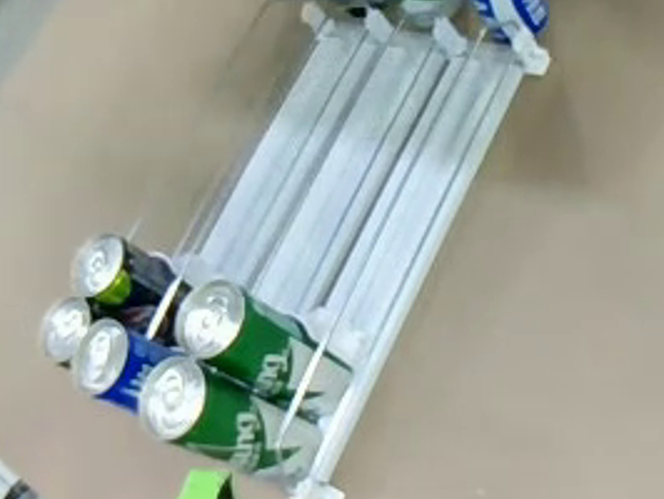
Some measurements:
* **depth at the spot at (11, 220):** 38.6 in
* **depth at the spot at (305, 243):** 28.4 in
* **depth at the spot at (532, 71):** 26.6 in
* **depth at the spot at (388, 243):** 26.7 in
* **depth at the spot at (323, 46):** 31.8 in
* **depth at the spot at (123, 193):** 34.8 in
